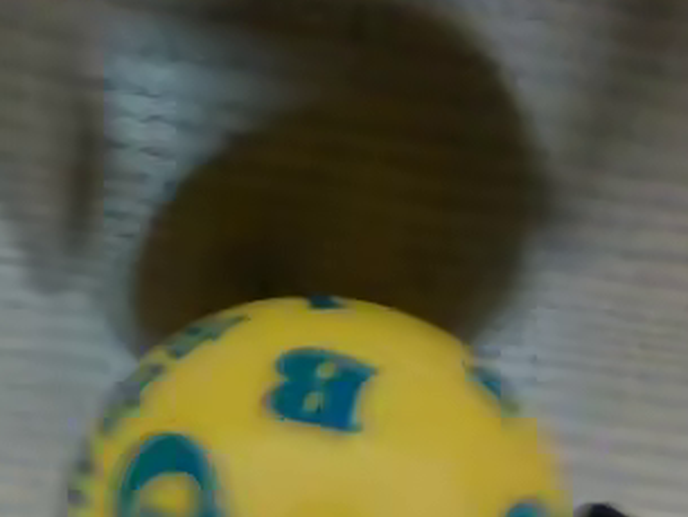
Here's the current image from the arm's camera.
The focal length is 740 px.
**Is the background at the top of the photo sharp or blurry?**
Blurry

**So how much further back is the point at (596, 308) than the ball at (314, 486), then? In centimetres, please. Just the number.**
5.1

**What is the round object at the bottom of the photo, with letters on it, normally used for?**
It looks like a toy ball, which is normally used for play, such as throwing or rolling.

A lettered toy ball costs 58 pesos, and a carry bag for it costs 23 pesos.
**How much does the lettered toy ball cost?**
The lettered toy ball costs 58 pesos.

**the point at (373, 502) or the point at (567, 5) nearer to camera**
point at (373, 502)

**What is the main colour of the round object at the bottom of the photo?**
Bright yellow

